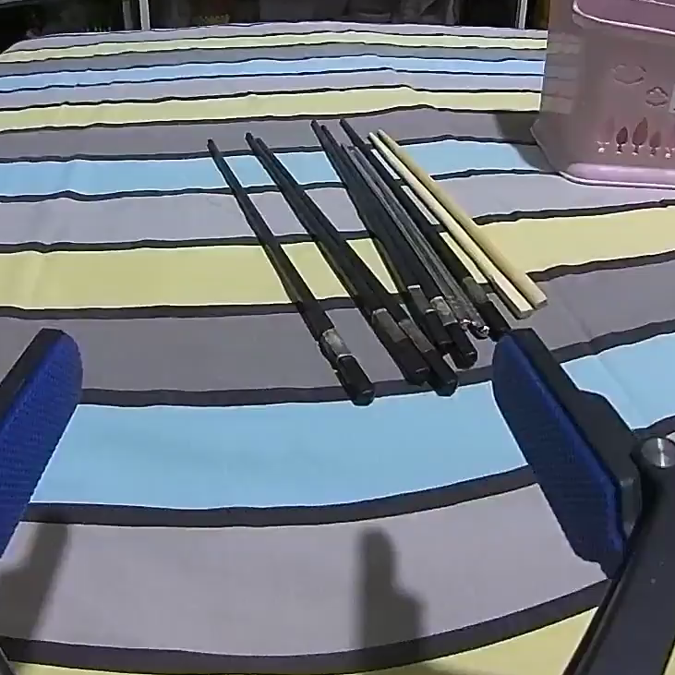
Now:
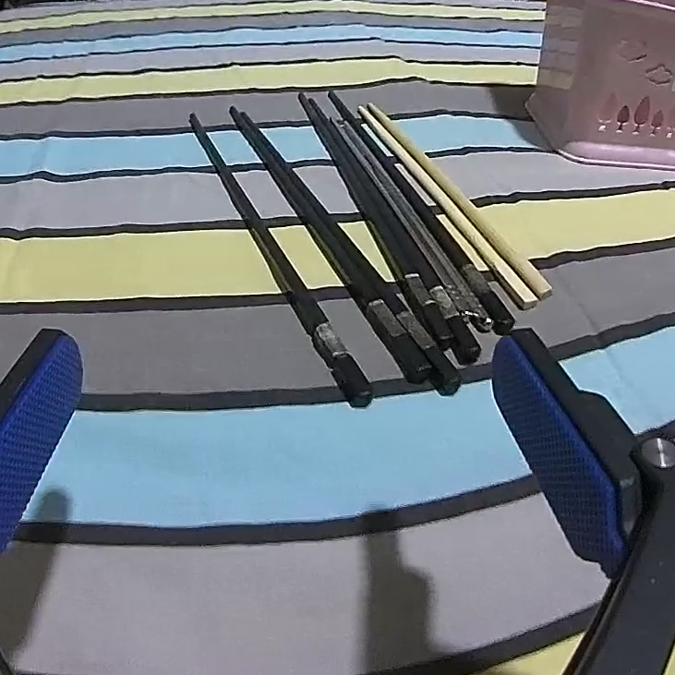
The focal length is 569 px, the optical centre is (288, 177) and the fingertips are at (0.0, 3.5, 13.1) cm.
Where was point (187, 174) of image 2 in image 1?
[205, 195]
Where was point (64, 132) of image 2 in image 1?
[88, 155]
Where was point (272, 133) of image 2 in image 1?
[286, 158]
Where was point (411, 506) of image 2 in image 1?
[410, 494]
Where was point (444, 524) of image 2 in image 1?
[442, 511]
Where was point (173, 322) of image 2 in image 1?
[189, 328]
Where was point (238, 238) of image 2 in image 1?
[252, 253]
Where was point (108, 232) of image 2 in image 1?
[130, 246]
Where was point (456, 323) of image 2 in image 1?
[455, 330]
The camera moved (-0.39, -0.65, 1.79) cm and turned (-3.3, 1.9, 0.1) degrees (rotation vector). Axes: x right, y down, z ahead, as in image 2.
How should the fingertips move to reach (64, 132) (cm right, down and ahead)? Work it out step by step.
Match in image 1: (88, 155)
Lens distortion: too large to triangulate
Estimated depth ≈ 34.6 cm
Right of the camera ≈ -14.5 cm
Down from the camera ≈ -2.9 cm
Offset = (right, down, depth) - fingertips = (-14.5, -2.9, 34.6) - (0.0, 3.5, 13.1) = (-14.5, -6.4, 21.5) cm
Between the fingers? no
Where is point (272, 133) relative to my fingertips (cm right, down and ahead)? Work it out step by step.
Match in image 1: (286, 158)
Lens distortion: small
With the camera's turn undone = (286, 158) rotated by (3.3, -1.9, -0.1) degrees = (267, 125)
Disparity in y = 125 - 133 = -8 px, too small to triangulate
Estimated depth ≈ 35.0 cm
Right of the camera = (x - centre x) × depth / focal length = (272 - 288) × 35.0 / 569 = -1.0 cm
Down from the camera = (y - centre y) × depth / focal length = (133 - 177) × 35.0 / 569 = -2.7 cm
Offset = (right, down, depth) - fingertips = (-1.0, -2.7, 35.0) - (0.0, 3.5, 13.1) = (-1.0, -6.2, 21.9) cm
Between the fingers? no
